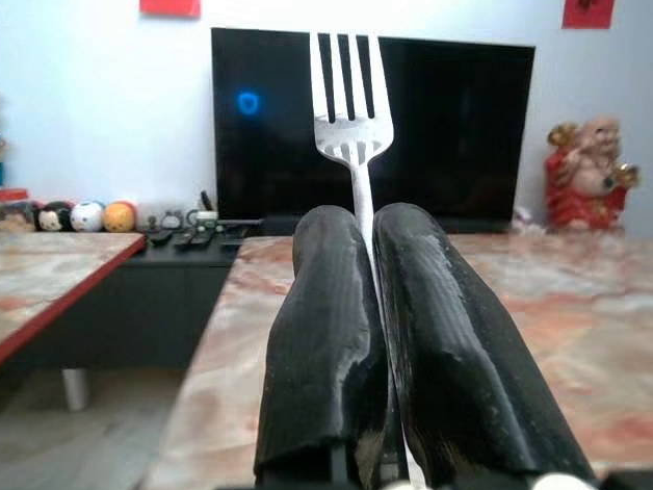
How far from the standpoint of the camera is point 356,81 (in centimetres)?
12.6

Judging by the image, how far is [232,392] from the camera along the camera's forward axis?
1.178ft

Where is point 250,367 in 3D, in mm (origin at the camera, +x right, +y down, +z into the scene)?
(-74, 117, 398)

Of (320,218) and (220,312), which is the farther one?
(220,312)

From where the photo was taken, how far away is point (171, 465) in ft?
0.92

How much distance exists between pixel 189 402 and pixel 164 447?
0.05 m

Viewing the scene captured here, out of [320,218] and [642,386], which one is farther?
[642,386]

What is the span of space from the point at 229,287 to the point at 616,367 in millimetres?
471

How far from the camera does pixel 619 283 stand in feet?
2.07

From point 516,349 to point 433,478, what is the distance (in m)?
0.03

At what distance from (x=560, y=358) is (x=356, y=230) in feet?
1.38

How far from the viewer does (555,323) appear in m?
0.50

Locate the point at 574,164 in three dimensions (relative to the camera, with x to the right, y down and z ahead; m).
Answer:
(0.868, -0.281, 1.449)

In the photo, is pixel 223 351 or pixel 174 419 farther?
pixel 223 351

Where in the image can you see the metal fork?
(353,124)

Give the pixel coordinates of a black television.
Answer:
(450, 126)

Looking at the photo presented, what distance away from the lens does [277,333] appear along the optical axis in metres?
0.07

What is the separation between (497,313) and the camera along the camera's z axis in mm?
67

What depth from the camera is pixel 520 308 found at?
0.54m
